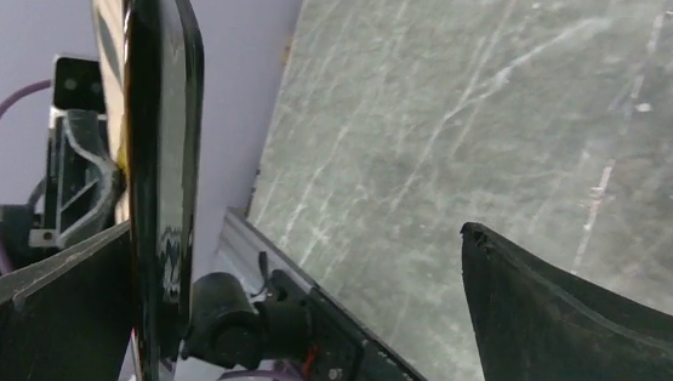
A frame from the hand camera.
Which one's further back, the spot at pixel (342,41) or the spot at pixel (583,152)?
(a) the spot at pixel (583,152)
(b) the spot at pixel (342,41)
b

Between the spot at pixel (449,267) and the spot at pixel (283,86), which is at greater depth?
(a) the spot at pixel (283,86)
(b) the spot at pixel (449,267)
a

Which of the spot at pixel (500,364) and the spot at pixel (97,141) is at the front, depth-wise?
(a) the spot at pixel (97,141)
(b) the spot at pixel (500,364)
b

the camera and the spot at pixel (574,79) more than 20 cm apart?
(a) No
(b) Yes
b

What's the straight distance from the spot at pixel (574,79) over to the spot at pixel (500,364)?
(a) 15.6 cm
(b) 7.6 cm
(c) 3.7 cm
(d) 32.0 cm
d

